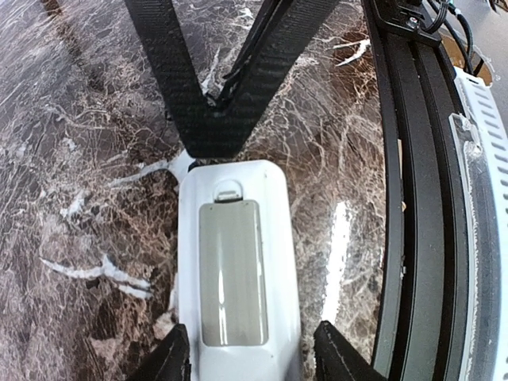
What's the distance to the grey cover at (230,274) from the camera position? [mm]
98
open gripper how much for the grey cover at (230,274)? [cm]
2.4
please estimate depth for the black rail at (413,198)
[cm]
13.4
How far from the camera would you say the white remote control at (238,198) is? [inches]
4.3
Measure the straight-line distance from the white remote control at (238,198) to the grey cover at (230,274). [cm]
3.1
